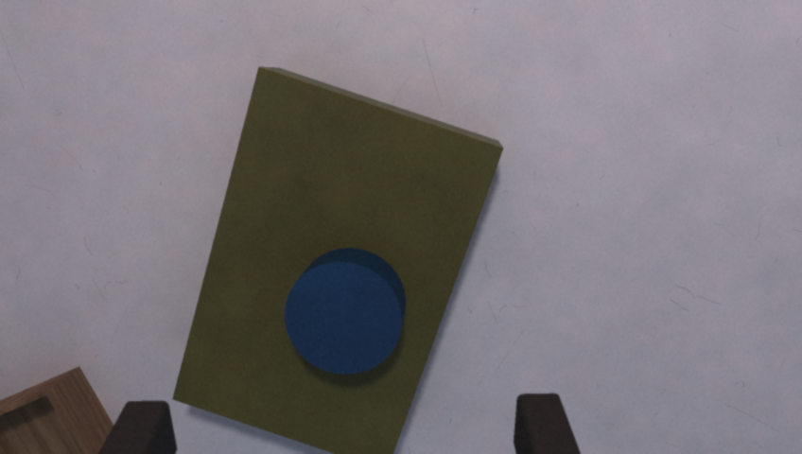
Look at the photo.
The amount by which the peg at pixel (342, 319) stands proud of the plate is 2.2 centimetres.
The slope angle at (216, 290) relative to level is 0 degrees.
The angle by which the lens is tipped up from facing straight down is 14 degrees.
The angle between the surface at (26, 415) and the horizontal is 0 degrees.
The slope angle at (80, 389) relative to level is 90 degrees.
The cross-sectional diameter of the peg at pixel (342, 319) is 4.7 centimetres.
